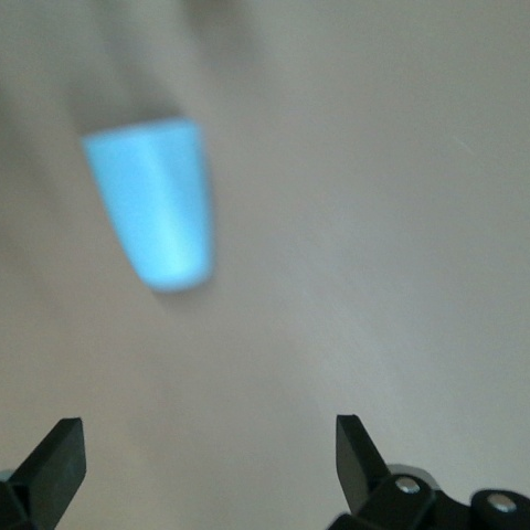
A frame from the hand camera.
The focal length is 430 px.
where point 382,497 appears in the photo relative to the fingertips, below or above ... below
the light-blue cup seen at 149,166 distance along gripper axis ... 120mm
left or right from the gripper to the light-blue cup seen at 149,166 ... left
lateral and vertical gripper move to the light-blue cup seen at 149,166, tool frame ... 45mm to the left; 110mm up
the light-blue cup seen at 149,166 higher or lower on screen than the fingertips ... higher
